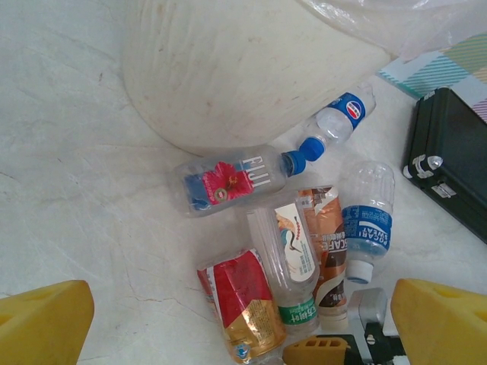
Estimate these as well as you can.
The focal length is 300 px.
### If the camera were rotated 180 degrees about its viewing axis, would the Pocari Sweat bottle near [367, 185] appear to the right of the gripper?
no

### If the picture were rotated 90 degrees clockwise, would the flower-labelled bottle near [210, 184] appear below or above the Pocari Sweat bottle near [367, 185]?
above

